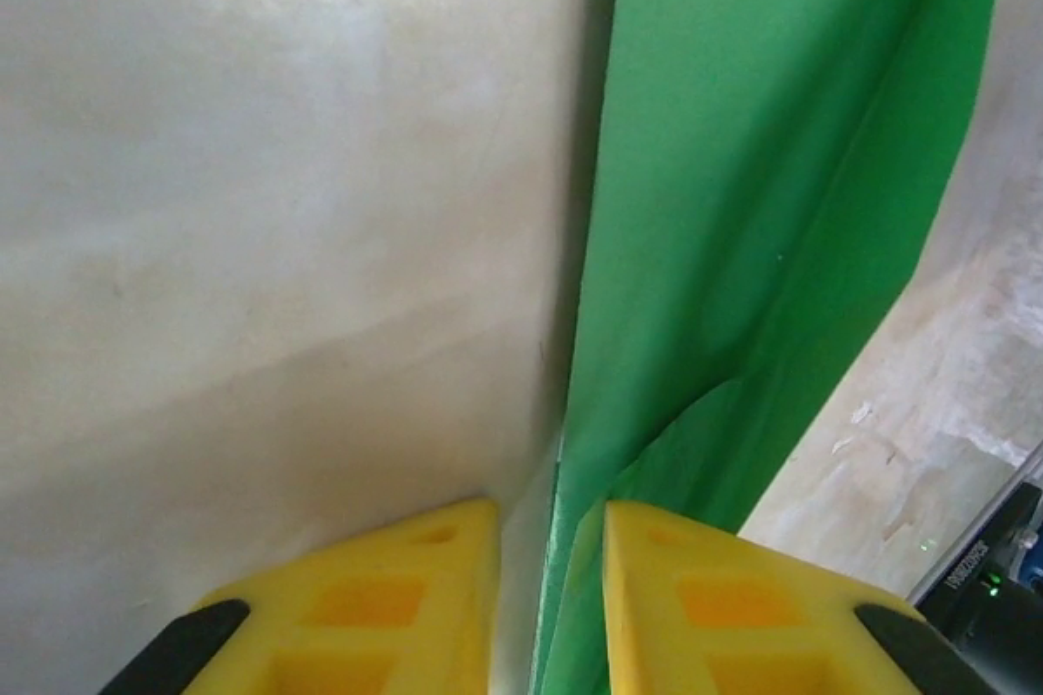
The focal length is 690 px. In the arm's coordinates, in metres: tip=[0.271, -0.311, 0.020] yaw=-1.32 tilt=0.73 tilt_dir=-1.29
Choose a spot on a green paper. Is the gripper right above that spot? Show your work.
Green paper: at (803, 7)
Going straight down, the gripper lands at: (524, 510)
Offset right in the picture ≈ 0.048 m
Offset up in the picture ≈ 0.065 m
Picture right, in the arm's axes = (cos(yaw), sin(yaw)) = (cos(-1.32), sin(-1.32)) = (0.248, -0.969)
Picture up, in the arm's axes = (-sin(yaw), cos(yaw)) = (0.969, 0.248)
Move = offset right × picture right + offset up × picture up = 0.048 × (0.248, -0.969) + 0.065 × (0.969, 0.248) = (0.075, -0.030) m
Goal = tip + move = (0.271, -0.311) + (0.075, -0.030) = (0.346, -0.341) m
Length of the move = √(0.075² + (-0.030)²) = 0.081 m
Lined up (within 0.02 m)? 0.081 ≥ 0.02, so no
